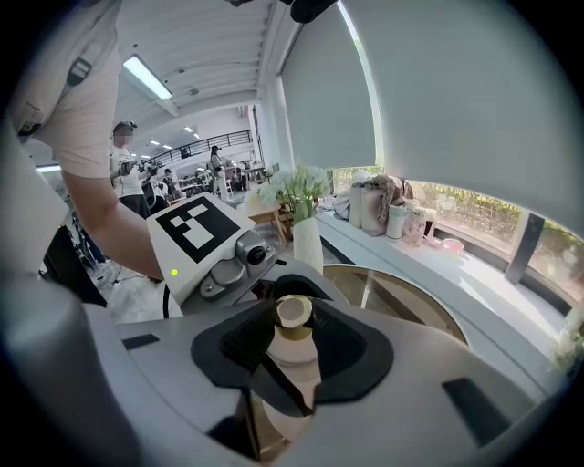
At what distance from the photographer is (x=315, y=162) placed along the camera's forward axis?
5.109 ft

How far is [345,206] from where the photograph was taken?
2.909 ft

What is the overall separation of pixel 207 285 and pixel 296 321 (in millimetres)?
86

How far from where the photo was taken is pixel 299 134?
171.4cm

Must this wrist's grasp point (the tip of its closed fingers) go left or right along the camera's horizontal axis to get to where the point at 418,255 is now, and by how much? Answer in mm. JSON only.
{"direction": "right", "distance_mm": 574}

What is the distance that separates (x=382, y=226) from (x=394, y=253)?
6.18 inches

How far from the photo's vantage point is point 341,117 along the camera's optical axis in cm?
89.8

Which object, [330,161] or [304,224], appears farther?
[330,161]

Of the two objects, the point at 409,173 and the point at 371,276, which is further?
the point at 409,173

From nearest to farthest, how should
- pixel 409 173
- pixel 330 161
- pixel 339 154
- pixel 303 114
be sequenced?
pixel 409 173 → pixel 339 154 → pixel 330 161 → pixel 303 114

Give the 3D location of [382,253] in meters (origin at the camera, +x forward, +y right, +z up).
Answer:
(0.664, 0.491, -0.126)

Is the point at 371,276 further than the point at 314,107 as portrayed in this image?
No

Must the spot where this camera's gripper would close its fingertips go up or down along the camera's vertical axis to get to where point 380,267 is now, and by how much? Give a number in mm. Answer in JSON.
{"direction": "down", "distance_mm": 168}

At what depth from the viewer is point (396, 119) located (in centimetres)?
52.2

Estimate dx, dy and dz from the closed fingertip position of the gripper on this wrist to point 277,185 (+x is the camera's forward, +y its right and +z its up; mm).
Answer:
(154, -22, 140)

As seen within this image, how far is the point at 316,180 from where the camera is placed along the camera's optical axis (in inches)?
9.87

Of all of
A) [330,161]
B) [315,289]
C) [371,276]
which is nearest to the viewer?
[315,289]

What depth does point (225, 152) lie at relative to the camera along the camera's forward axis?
19.489ft

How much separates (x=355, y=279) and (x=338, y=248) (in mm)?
796

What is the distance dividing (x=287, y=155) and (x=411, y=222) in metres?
2.23

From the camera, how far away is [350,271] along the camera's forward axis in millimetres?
416

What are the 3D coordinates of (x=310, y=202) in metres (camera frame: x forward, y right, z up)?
(0.280, 0.038, 0.056)

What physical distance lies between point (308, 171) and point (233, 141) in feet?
24.99

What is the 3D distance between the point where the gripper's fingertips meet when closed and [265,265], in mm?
52

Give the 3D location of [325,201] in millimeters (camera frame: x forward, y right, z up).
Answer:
(1311, 321, 283)

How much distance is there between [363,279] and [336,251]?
85.9 centimetres

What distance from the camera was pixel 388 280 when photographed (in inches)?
13.77
